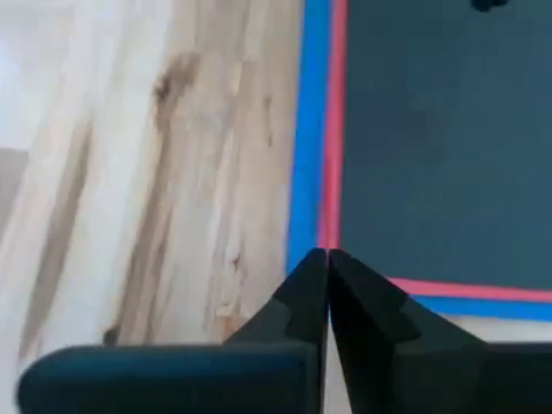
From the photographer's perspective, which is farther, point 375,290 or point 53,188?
point 53,188

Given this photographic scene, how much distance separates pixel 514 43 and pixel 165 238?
0.607 ft

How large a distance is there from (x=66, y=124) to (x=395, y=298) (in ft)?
0.50

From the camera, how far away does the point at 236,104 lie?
0.542ft

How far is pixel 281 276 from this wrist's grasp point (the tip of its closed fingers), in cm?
4.2

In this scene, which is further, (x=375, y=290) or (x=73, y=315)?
(x=73, y=315)

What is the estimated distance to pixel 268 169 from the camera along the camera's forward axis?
15.8 centimetres

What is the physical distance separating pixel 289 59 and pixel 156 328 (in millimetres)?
128

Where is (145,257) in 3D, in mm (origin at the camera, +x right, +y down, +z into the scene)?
(-51, 20, 149)

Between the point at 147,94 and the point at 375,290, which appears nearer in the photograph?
the point at 375,290

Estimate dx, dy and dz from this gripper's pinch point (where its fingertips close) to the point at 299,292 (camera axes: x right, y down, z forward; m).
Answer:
(-0.011, -0.001, -0.033)

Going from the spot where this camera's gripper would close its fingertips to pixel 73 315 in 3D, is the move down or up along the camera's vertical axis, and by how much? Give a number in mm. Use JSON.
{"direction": "down", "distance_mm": 23}

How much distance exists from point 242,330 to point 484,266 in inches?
4.86

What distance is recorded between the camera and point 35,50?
17.1 centimetres

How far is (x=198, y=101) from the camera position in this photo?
0.17 meters

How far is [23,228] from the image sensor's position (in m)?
0.15

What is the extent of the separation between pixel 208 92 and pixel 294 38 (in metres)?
0.05

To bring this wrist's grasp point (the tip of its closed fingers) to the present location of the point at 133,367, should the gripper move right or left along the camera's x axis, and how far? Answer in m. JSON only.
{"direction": "left", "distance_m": 0.030}

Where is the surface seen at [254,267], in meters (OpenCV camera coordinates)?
(-0.008, 0.024, 0.148)

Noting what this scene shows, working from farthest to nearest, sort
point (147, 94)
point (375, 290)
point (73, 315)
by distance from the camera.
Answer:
point (147, 94)
point (73, 315)
point (375, 290)

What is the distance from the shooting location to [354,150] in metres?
0.16

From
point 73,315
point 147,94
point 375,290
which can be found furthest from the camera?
point 147,94

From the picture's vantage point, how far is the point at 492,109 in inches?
6.49

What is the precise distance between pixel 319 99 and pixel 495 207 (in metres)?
0.09

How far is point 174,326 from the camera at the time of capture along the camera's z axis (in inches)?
5.62

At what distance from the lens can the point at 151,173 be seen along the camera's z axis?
15.7 cm

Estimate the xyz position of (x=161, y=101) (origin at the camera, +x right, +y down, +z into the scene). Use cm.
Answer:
(-5.0, -4.6, 16.5)
